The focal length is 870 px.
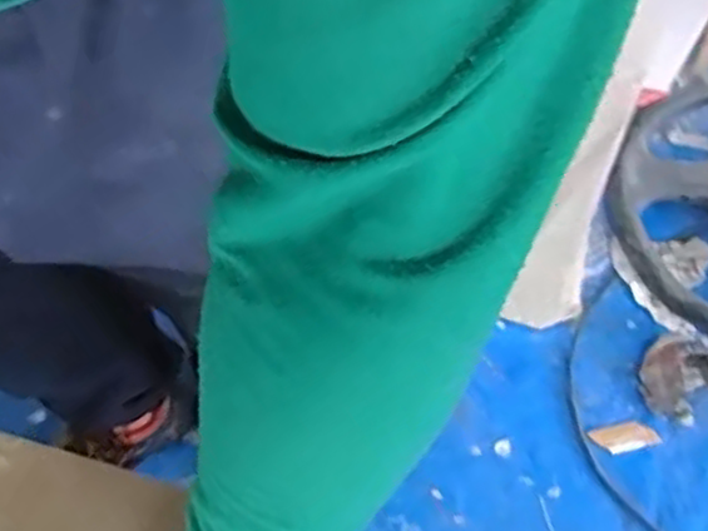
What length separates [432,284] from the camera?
0.222 m

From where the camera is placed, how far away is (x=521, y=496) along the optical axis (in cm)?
119.6

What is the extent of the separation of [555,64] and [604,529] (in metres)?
1.106

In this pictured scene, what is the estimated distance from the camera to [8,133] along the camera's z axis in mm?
481

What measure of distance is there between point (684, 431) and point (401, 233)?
1.133 meters

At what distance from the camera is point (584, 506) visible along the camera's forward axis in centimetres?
119.4

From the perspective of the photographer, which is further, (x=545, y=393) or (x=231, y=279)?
(x=545, y=393)

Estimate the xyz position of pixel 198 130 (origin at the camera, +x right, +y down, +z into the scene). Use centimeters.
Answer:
(-8.6, -7.5, 48.3)

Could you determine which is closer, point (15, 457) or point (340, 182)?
point (340, 182)

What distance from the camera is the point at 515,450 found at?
1.228 metres

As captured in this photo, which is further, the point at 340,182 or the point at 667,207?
the point at 667,207

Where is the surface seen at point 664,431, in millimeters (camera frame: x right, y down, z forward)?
(444, 237, 1227)

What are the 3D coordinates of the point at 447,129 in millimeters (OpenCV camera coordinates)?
(20, -29, 187)

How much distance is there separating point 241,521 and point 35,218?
0.978 ft

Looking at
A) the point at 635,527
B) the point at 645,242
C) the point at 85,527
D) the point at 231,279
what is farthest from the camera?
the point at 645,242

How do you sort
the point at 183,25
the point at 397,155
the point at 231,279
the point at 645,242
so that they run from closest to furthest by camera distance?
the point at 397,155, the point at 231,279, the point at 183,25, the point at 645,242

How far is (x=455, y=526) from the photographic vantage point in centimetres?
116.8

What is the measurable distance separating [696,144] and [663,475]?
1.923ft

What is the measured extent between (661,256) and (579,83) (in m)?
1.230

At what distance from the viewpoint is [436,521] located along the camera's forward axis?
116.9 cm

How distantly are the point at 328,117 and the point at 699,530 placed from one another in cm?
116.9

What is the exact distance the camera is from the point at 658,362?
1257mm

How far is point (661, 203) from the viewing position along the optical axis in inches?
55.51
